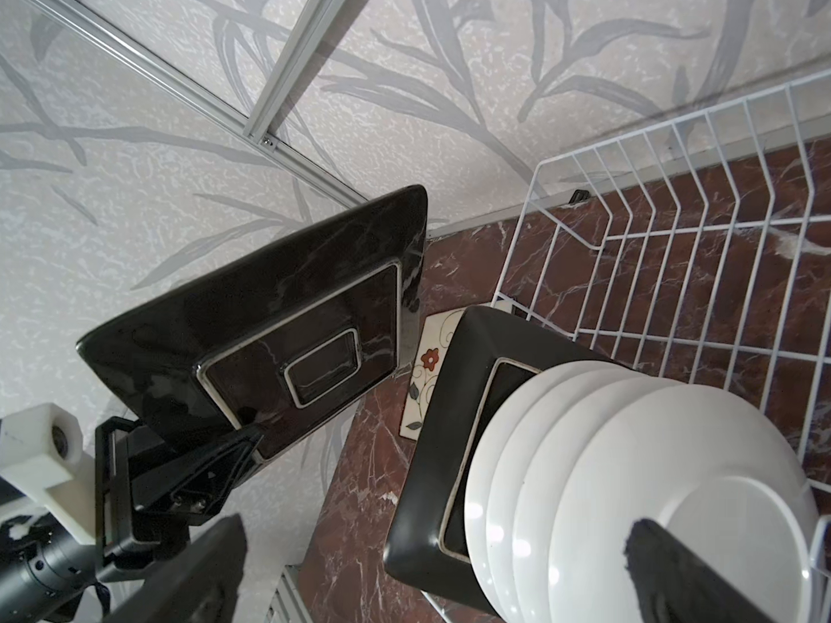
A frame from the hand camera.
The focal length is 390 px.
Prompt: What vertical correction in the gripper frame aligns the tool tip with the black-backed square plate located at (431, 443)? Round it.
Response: Down by 12 centimeters.

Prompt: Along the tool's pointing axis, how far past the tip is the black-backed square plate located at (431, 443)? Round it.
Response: 15 centimeters.

